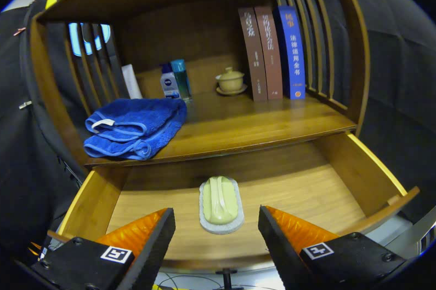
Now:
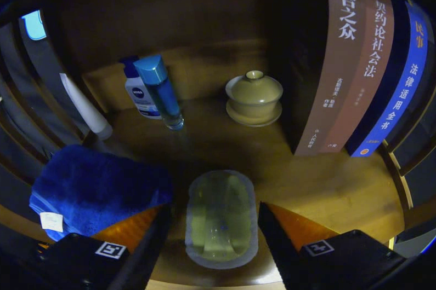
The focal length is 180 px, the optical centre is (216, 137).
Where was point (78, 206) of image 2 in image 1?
[130, 111]
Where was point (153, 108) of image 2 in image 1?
[176, 91]
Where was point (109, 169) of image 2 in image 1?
[154, 99]
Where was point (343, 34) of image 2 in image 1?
[250, 34]
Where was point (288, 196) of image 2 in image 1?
[250, 112]
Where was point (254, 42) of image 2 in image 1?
[229, 56]
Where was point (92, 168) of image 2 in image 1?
[143, 100]
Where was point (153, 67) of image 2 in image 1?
[179, 63]
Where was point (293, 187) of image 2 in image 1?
[252, 109]
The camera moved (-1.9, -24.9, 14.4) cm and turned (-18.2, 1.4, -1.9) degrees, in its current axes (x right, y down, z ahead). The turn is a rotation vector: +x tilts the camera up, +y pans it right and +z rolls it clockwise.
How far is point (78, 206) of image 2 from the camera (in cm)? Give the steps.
In image 1: (130, 111)
Lens distortion: too large to triangulate
Depth ≈ 14.0 cm
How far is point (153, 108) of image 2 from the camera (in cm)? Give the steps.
In image 1: (176, 91)
Lens distortion: too large to triangulate
Depth ≈ 28.0 cm
